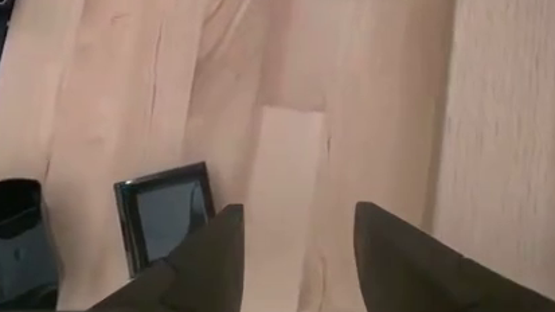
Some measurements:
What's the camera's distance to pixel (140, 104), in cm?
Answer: 29.7 cm
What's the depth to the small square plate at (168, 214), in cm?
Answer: 27.5 cm
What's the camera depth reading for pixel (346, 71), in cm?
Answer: 28.9 cm
